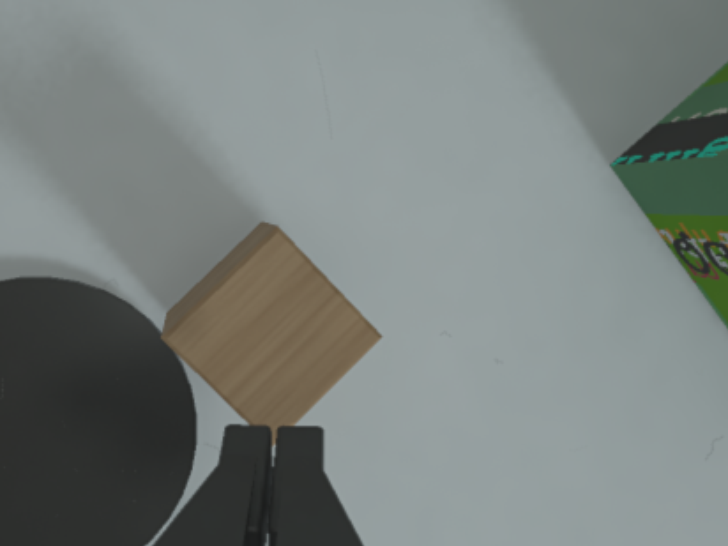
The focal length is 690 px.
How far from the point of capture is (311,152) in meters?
0.202

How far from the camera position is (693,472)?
245 mm

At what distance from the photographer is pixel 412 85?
0.208 meters

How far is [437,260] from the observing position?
0.707ft

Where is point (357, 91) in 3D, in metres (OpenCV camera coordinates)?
(-0.002, -0.054, 0.204)

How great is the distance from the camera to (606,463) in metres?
0.237

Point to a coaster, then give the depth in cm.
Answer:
(29, 435), 18.7 cm

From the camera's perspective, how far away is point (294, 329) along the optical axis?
0.544 ft

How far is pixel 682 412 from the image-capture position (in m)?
0.242

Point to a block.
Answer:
[269,331]

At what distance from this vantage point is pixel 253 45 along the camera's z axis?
0.640 feet
